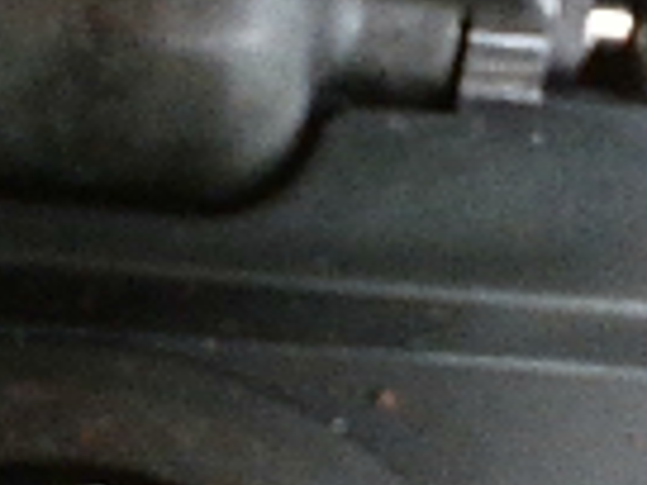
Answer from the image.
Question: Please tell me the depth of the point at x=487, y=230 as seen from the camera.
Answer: Maybe 8 cm.

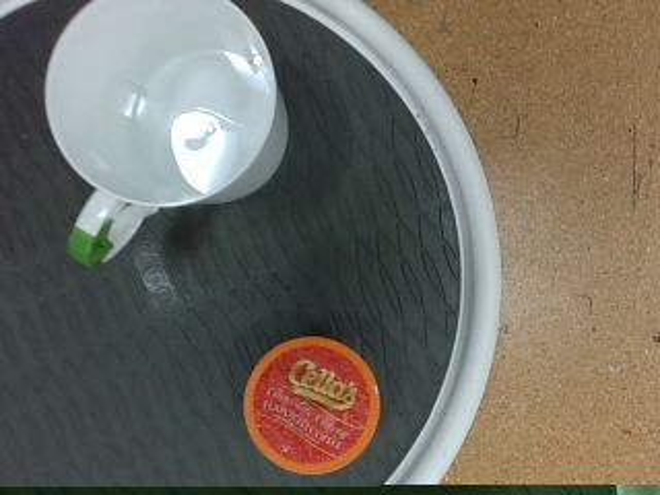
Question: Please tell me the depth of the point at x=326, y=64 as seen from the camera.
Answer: Maybe 28 cm.

